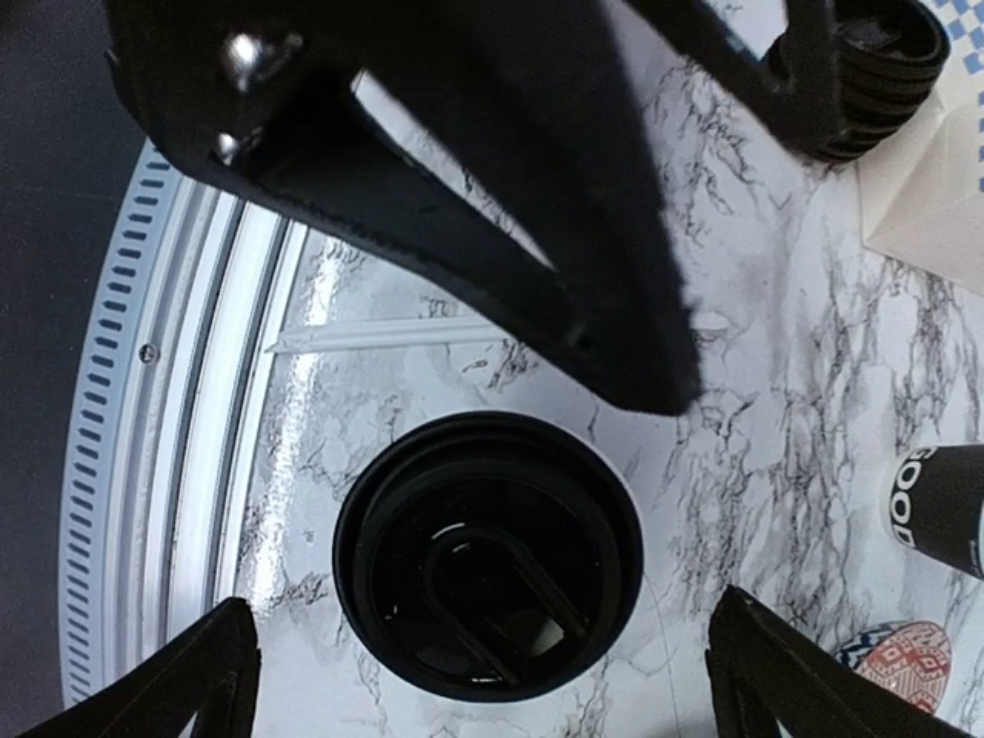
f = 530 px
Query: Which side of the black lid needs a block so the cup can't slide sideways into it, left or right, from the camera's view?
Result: right
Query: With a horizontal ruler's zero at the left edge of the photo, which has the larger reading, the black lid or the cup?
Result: the cup
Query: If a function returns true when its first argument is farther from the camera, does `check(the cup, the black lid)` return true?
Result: yes
